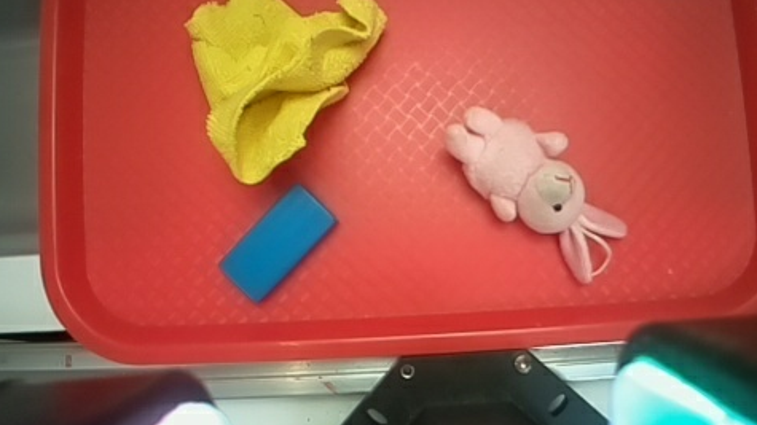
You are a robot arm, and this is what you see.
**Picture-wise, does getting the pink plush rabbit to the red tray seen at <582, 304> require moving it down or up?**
down

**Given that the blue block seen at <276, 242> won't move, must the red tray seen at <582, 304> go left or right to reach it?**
left

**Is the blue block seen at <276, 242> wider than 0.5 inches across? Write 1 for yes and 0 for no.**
1

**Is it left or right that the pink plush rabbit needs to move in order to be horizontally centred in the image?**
left

